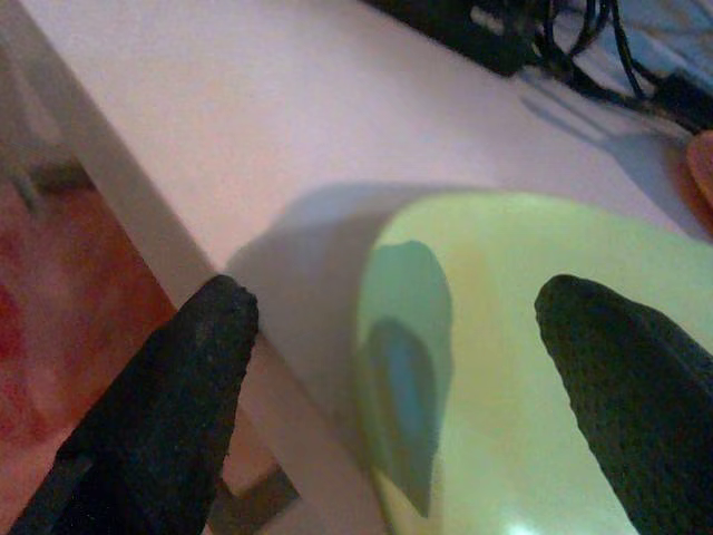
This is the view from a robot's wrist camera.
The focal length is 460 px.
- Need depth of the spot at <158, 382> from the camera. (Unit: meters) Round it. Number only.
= 0.06
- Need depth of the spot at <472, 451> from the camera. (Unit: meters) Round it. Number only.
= 0.10
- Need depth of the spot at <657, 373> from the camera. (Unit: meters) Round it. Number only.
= 0.07
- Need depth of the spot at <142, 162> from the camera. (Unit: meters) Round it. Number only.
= 0.14
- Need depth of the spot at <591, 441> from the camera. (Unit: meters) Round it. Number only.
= 0.08
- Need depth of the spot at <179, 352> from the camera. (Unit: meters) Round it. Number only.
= 0.07
